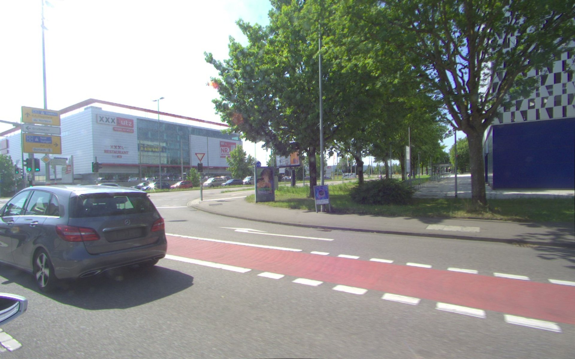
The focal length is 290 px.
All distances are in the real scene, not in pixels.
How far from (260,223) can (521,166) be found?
20903mm

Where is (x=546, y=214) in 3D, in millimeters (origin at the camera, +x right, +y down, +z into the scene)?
(9503, 1055, 10826)

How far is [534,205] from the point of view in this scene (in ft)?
44.2

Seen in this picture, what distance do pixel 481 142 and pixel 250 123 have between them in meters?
15.0

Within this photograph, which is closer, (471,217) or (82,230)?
(82,230)

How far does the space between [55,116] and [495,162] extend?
1246 inches

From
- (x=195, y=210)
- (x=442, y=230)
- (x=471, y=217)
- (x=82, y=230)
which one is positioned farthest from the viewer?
(x=195, y=210)

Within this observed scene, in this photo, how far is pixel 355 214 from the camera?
13.4 meters

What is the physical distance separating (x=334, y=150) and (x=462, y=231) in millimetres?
17661

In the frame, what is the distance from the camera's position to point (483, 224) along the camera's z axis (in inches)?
398

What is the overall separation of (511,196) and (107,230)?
21340 millimetres

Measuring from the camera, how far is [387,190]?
51.9 ft

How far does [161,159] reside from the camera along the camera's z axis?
4035 centimetres

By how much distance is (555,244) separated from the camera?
7.36 metres

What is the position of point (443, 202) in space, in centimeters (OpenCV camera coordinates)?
(841, 92, 1584)

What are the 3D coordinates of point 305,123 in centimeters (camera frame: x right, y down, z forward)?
(100, -331, 1640)

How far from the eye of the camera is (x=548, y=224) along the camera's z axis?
9674mm

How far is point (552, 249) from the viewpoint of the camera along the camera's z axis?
23.5ft

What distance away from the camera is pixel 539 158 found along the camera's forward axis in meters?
21.1

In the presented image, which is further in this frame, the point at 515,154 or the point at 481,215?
the point at 515,154

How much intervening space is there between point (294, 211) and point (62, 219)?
37.8 feet

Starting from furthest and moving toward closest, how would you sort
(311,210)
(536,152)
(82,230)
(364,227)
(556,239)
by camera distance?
(536,152)
(311,210)
(364,227)
(556,239)
(82,230)

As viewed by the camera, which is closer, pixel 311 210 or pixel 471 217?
pixel 471 217
